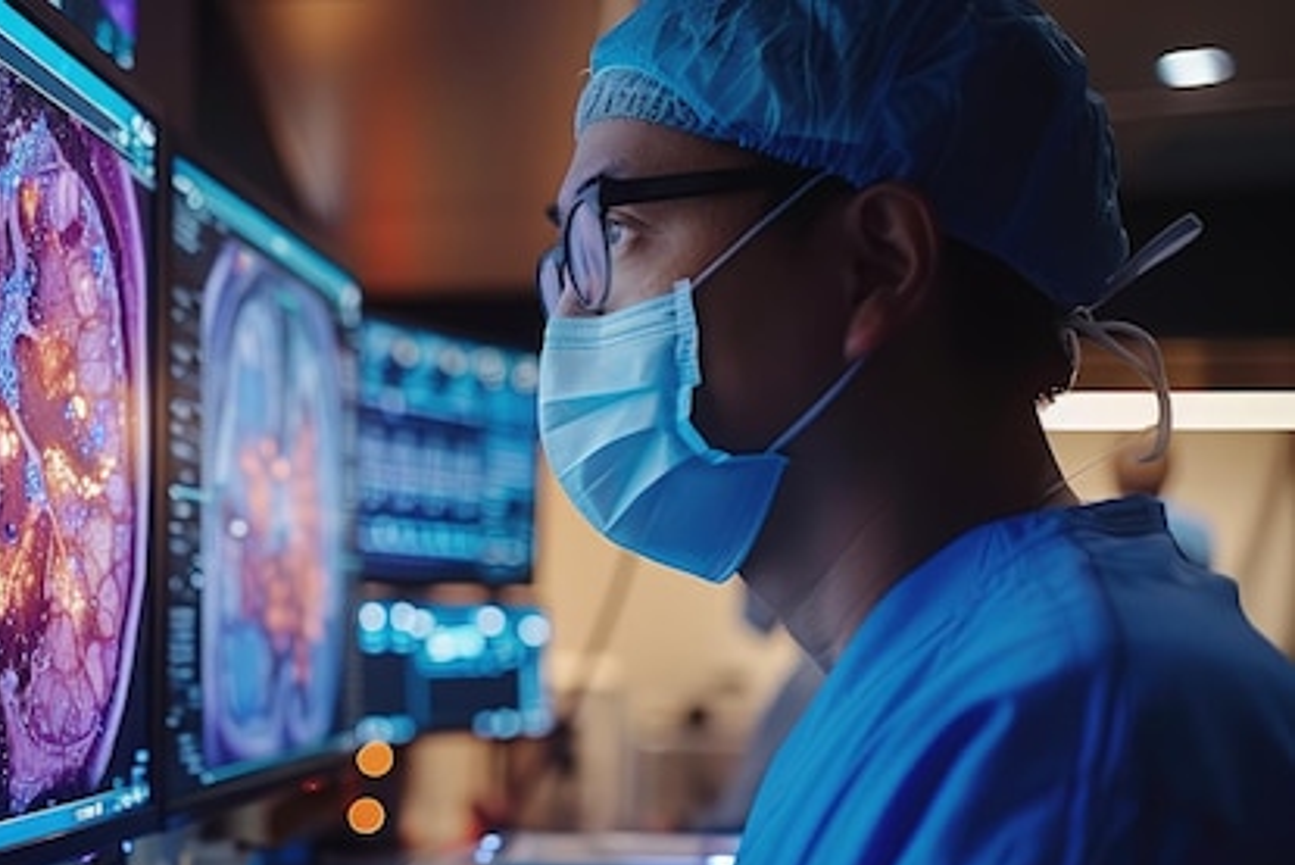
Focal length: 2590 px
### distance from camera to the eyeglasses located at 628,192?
106 cm

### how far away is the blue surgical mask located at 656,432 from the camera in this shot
107 cm

